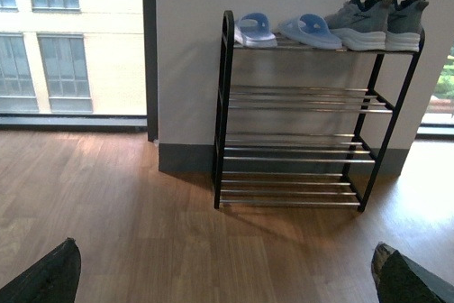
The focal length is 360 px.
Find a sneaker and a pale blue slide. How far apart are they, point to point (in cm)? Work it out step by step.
Sneaker: at (359, 22), depth ≈ 89.1 cm
Pale blue slide: at (308, 29), depth ≈ 93.5 cm
Gap across the image ≈ 11.5 cm
Depth gap = 93.5 − 89.1 = 4.4 cm
Total distance = √(gap across the image² + depth gap²) = √(11.5² + 4.4²) = 12.3 cm
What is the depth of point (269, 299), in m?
0.87
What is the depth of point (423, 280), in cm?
8.2
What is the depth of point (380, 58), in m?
1.09
